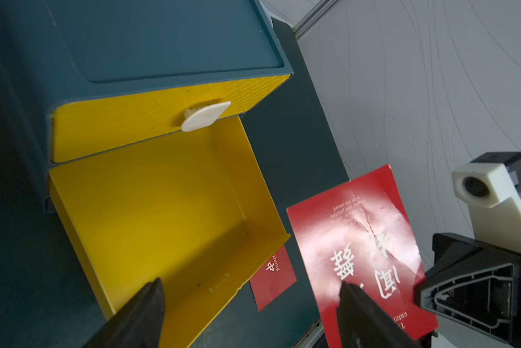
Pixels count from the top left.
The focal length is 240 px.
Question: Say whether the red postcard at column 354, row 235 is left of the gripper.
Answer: No.

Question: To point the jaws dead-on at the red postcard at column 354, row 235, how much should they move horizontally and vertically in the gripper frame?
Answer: Right by 9.2 centimetres; down by 6.2 centimetres.

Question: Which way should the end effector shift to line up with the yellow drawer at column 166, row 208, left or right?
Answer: Left.

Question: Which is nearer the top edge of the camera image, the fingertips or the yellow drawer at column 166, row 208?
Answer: The yellow drawer at column 166, row 208.

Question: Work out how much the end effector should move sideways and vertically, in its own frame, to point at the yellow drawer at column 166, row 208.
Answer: Left by 9.4 centimetres; down by 6.6 centimetres.

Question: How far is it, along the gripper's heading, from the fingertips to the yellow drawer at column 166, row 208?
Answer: 14.5 centimetres.

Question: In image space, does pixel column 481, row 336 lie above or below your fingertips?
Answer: Below.

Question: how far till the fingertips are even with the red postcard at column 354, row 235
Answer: 10.0 centimetres.

